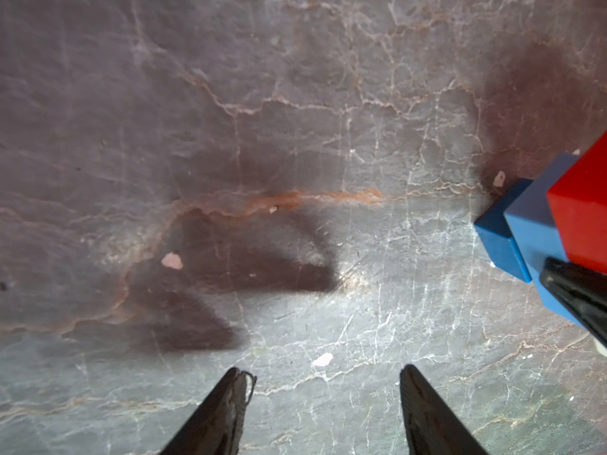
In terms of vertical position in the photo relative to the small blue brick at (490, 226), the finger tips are further down.
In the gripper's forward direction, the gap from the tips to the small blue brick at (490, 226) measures 0.047 meters.
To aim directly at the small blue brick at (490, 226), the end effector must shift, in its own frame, up.
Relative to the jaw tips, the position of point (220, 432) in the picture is lower.
